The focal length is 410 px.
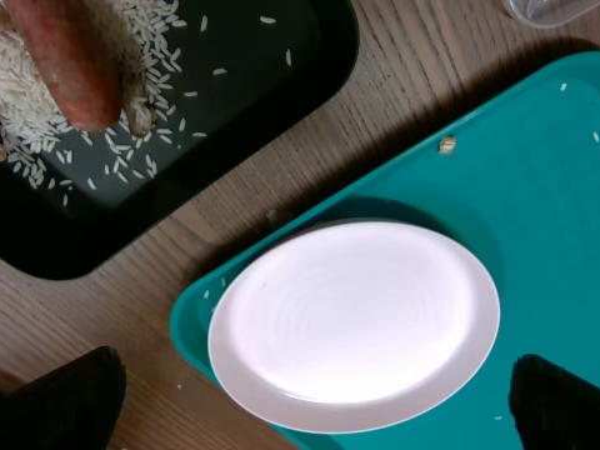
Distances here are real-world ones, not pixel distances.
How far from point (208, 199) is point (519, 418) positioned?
0.18m

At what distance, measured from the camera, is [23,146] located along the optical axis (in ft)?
0.66

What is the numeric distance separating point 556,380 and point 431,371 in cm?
23.7

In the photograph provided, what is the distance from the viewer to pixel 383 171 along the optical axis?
0.698 ft

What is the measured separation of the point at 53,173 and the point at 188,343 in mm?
124

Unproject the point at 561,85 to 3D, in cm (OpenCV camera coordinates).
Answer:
(13.6, -7.2, 20.3)

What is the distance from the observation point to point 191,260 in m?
0.25

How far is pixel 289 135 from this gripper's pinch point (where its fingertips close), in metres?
0.14

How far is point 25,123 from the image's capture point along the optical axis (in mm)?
194

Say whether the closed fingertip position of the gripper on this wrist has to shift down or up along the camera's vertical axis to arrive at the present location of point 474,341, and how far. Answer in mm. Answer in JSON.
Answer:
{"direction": "down", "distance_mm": 46}

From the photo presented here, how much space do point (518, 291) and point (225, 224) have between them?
0.666ft

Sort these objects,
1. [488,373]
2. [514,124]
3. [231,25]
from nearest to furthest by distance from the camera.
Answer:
[231,25], [514,124], [488,373]

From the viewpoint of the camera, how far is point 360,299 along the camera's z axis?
0.867 feet

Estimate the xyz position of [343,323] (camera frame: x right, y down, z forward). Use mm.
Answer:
(29, 66, 274)

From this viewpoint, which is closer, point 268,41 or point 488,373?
point 268,41

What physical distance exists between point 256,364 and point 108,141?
6.78 inches

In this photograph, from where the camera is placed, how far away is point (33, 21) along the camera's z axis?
15.0 centimetres

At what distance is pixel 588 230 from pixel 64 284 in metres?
0.33

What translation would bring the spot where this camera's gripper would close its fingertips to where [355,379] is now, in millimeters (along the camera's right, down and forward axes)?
(38, 82, 207)

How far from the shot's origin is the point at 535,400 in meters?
0.08

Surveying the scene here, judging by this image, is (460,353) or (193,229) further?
(460,353)

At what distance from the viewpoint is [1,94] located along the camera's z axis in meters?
0.18

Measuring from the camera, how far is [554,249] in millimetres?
257

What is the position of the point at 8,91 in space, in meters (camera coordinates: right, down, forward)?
(-0.128, -0.058, 0.182)

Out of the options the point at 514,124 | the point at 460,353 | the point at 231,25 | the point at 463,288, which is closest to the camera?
the point at 231,25

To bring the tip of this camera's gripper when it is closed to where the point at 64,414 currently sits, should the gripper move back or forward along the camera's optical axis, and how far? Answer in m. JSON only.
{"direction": "back", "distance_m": 0.020}

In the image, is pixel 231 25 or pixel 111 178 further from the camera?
pixel 111 178
